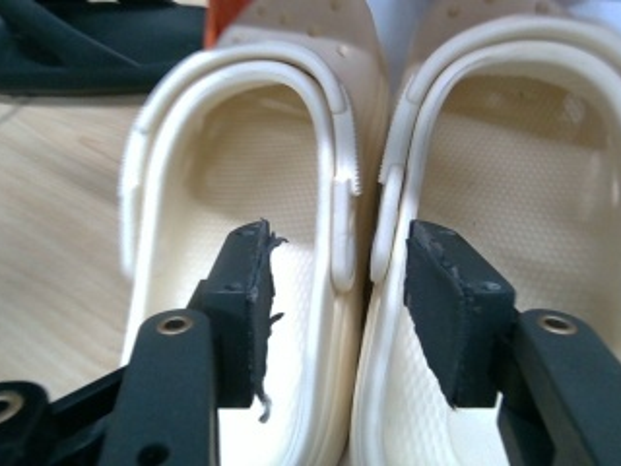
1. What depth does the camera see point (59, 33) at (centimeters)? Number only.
31.3
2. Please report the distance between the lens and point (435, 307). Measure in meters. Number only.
0.081
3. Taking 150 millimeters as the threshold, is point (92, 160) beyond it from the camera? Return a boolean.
True
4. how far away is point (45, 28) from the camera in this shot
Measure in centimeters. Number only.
32.1
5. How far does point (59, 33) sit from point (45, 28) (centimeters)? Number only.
1.8
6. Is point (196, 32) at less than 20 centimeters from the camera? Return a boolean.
False
